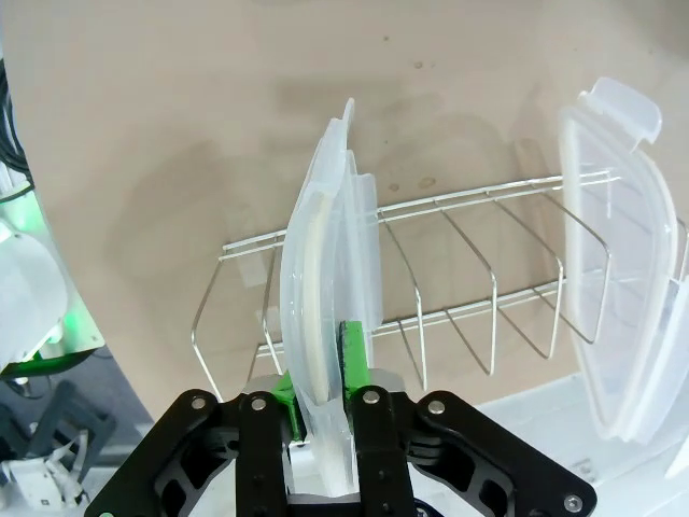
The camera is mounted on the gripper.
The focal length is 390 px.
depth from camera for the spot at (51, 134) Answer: Roughly 21.7 cm.
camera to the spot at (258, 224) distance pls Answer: Roughly 25.9 cm.
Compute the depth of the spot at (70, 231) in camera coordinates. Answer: Roughly 24.9 cm.
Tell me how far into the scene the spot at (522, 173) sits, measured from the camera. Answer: Roughly 25.4 cm.
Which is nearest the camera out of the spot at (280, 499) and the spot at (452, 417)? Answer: The spot at (280, 499).
